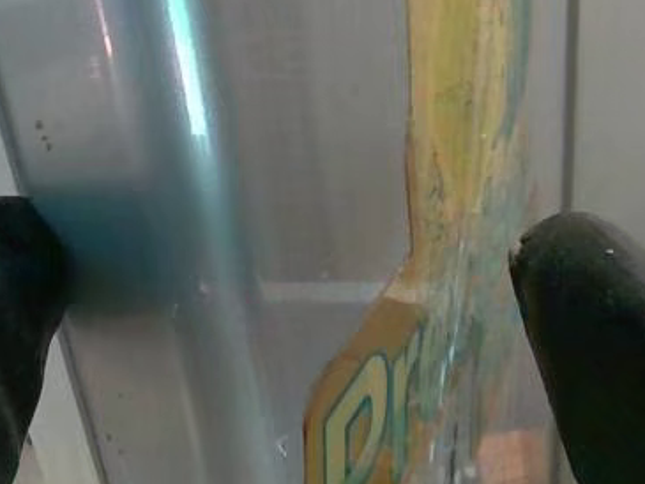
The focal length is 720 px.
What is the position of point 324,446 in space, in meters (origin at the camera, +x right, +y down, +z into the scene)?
(0.000, 0.035, 0.125)

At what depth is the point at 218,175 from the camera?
9.0cm

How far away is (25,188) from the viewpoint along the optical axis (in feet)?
0.30

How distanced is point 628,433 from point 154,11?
0.226ft

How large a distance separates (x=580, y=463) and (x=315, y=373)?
4.4cm

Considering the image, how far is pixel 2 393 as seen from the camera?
2.82 inches

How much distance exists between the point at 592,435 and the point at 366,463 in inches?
2.77

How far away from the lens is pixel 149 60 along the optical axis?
81 mm

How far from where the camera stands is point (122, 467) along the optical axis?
12.1cm

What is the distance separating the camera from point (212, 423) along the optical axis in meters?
0.10

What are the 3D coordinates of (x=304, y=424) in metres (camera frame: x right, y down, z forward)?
(-0.003, 0.029, 0.117)

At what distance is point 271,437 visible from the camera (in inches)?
4.24

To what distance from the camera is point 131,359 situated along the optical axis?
0.10m

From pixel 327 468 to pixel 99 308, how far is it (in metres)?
0.05

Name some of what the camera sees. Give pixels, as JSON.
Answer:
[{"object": "yellow sticker", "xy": [424, 290]}]
